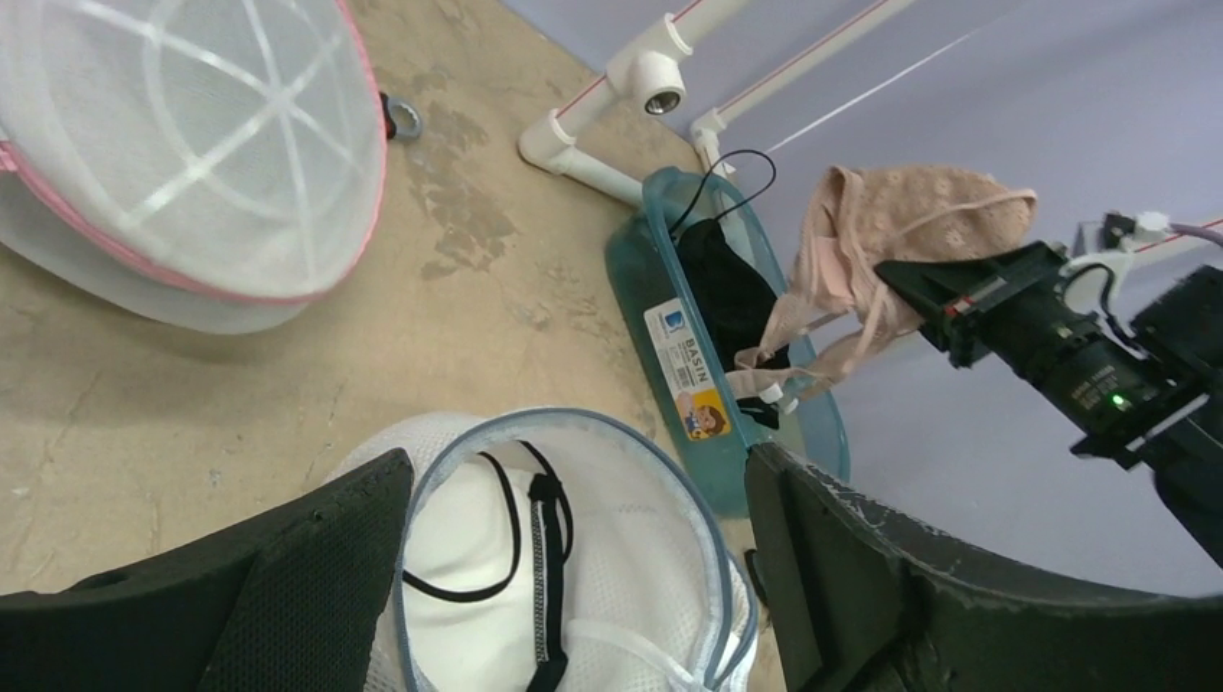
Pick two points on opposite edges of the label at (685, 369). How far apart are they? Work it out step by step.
Actual size ≈ 12.6 cm
Endpoints: (659, 304), (712, 437)
Size in pixels = sqrt((712 - 659)^2 + (437 - 304)^2) = 143 px
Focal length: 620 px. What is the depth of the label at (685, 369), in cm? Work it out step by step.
Depth = focal length * actual size / size in pixels = 620 * 12.6 / 143 = 54.6 cm
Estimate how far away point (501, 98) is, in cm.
55.6
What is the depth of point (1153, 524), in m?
0.62
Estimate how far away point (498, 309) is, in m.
0.46
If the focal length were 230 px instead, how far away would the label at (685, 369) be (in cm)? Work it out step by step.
Depth = focal length * actual size / size in pixels = 230 * 12.6 / 143 = 20.3 cm
